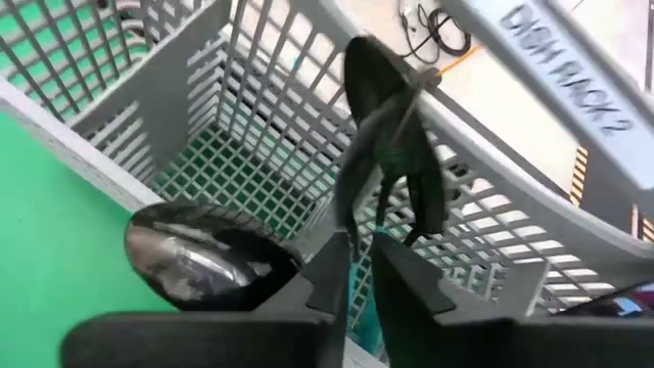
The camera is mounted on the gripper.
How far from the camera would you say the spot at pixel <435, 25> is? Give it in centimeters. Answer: 169.1 cm.
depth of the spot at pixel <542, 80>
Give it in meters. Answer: 0.092 m.
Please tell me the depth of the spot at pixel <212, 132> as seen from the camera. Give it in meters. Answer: 0.238 m.
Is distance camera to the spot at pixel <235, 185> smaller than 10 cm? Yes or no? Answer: No.
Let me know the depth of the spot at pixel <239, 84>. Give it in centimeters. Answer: 18.7 cm.
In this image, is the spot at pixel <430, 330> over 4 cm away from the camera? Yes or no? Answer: Yes.
